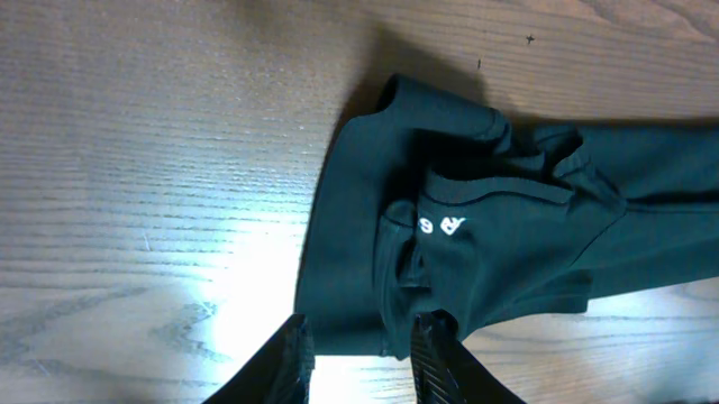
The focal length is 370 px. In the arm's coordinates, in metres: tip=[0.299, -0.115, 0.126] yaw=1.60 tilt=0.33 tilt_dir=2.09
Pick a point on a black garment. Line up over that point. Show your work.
Black garment: pixel (525, 226)
Where the gripper would land: (296, 192)
Gap right in the picture ≈ 0.137 m
Gap up in the picture ≈ -0.022 m
Picture right, in the arm's axes = (cos(yaw), sin(yaw)) = (cos(1.60), sin(1.60)) = (-0.029, 1.000)
Picture up, in the arm's axes = (-sin(yaw), cos(yaw)) = (-1.000, -0.029)
Move = gap right * picture right + gap up * picture up = 0.137 * (-0.029, 1.000) + (-0.022) * (-1.000, -0.029) = (0.018, 0.138) m
Target = tip + move = (0.299, -0.115) + (0.018, 0.138) = (0.317, 0.023) m
Distance to move = sqrt(0.018^2 + 0.138^2) = 0.139 m
Already lined up (within 0.02 m)? 0.139 >= 0.02, so no
